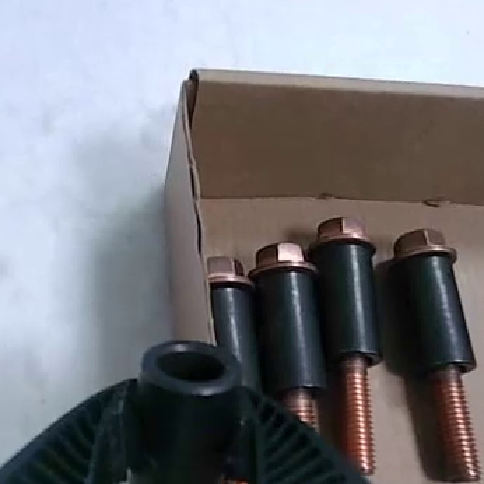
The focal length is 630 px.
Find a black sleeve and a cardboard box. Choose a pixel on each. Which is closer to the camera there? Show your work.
Black sleeve: at (178, 446), depth: about 12.0 cm
Cardboard box: at (385, 137), depth: about 19.2 cm
Depths: 12.0 < 19.2
Closer to the camera: black sleeve
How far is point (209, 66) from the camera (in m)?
0.238
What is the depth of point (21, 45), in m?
0.225
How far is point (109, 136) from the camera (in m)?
0.216
